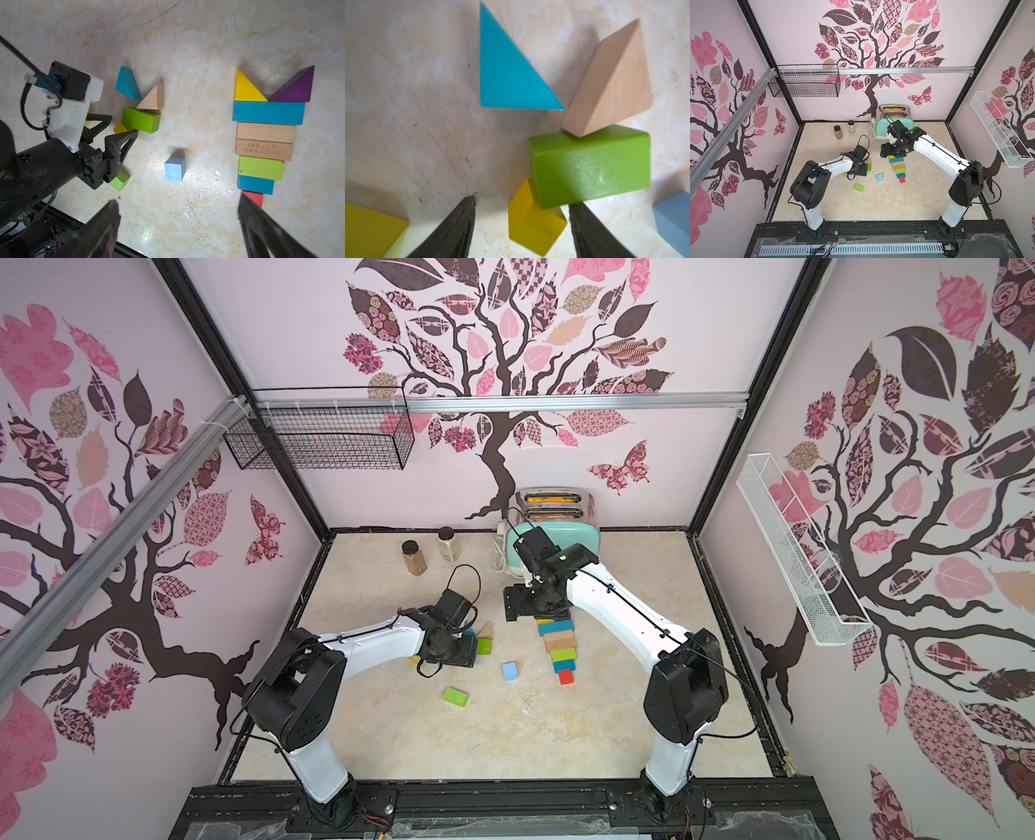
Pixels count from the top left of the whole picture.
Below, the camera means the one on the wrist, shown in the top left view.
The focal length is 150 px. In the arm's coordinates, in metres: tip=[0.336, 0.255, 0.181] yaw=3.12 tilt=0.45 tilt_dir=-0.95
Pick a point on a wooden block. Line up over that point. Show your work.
Wooden block: at (265, 134)
Going straight down, the gripper lands at: (206, 145)
Error right in the image ~ 0.086 m
Error up in the image ~ 0.026 m
Image right, in the arm's axes = (cos(yaw), sin(yaw)) = (cos(3.12), sin(3.12)) = (-1.000, 0.022)
Image up, in the arm's axes = (-sin(yaw), cos(yaw)) = (-0.022, -1.000)
Move = error right * image right + error up * image up = 0.086 * (-1.000, 0.022) + 0.026 * (-0.022, -1.000) = (-0.087, -0.024) m
Goal = tip + move = (0.336, 0.255) + (-0.087, -0.024) = (0.249, 0.231) m
Length of the move = sqrt((-0.087)**2 + (-0.024)**2) = 0.090 m
Lined up to begin with (within 0.02 m)? 0.090 >= 0.02, so no
